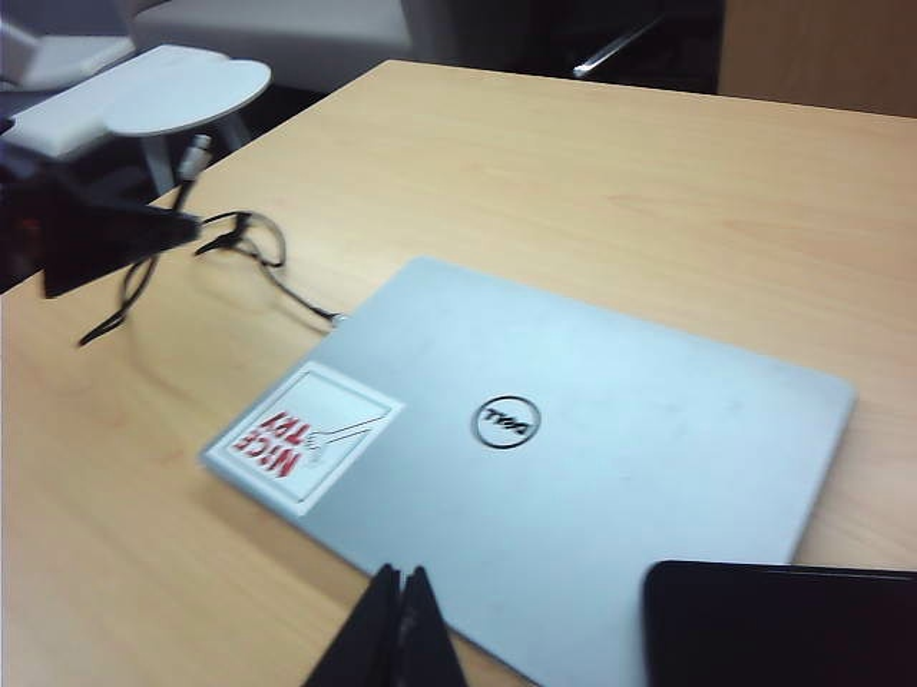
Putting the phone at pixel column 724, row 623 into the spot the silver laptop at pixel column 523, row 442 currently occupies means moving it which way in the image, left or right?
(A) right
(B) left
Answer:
(B)
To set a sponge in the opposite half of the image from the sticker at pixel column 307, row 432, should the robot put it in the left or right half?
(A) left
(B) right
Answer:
(B)
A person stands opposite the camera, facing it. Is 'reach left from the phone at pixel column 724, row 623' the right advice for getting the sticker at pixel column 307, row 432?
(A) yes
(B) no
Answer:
(B)
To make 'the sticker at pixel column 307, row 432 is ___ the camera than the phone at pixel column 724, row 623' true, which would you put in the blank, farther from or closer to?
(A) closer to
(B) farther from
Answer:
(B)
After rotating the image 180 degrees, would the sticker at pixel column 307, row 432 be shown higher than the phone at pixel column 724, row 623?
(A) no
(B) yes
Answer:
(A)
